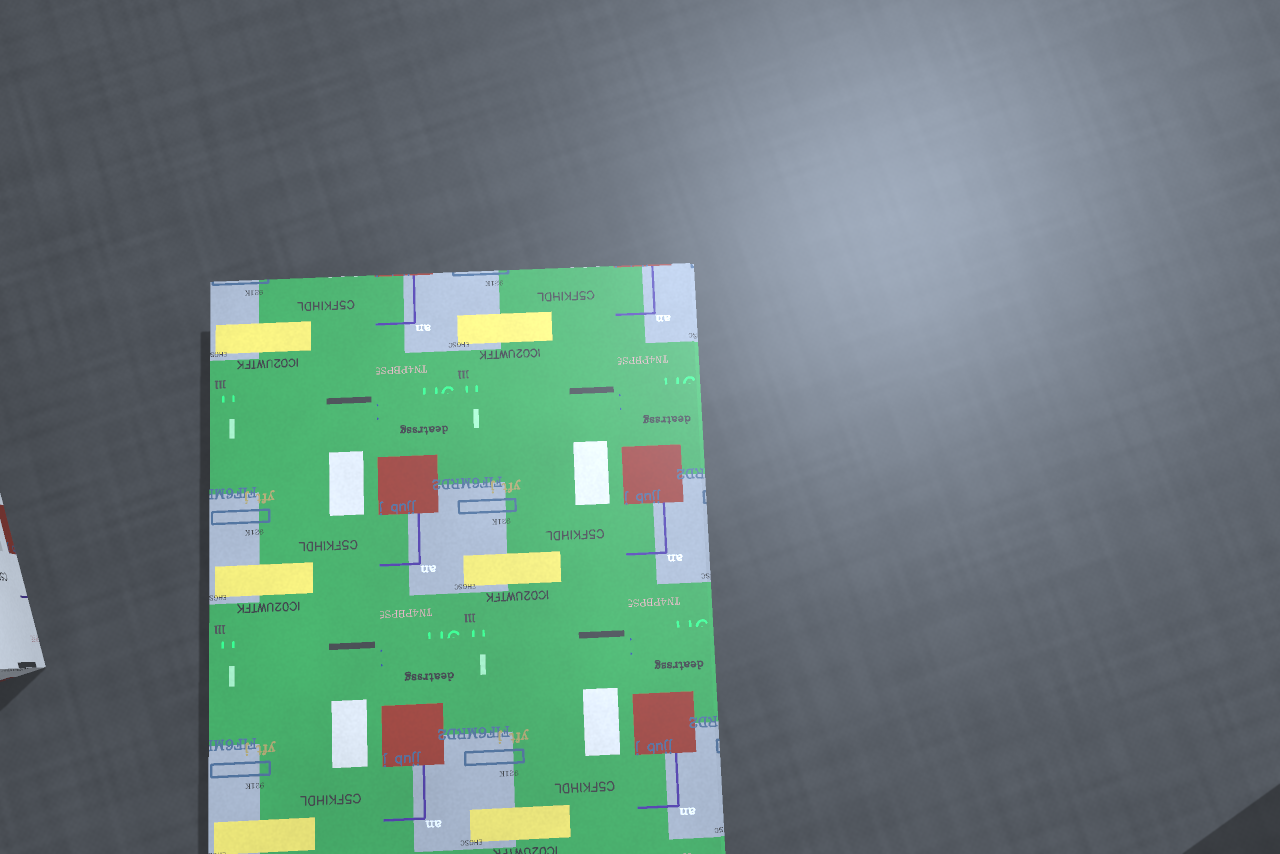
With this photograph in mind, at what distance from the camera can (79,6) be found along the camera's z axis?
0.37 m

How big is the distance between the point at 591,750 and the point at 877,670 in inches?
3.07

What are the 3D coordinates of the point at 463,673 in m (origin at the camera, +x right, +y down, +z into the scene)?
(-0.042, 0.058, 0.323)

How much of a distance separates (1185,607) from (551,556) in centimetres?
16.5

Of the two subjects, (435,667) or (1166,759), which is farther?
(1166,759)

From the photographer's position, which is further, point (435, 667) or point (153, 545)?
point (153, 545)

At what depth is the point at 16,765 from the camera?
340 millimetres

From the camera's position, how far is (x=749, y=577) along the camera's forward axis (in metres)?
0.35

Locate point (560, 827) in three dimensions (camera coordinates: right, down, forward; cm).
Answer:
(-1.9, 9.4, 31.8)

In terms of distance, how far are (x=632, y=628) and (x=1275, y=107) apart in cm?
22.7

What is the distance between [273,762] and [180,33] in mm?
197

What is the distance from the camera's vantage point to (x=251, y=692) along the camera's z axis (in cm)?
32.1

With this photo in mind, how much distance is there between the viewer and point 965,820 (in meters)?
0.34

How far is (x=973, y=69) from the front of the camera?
0.37 metres

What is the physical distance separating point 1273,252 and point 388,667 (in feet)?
0.84

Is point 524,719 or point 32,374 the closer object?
point 524,719

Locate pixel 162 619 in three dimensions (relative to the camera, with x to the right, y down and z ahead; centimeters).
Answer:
(-12.1, 4.9, 34.6)

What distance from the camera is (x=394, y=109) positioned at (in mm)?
369

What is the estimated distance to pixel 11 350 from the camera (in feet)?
1.17

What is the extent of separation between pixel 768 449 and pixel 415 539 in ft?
0.31

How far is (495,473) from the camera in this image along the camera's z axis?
0.33 metres
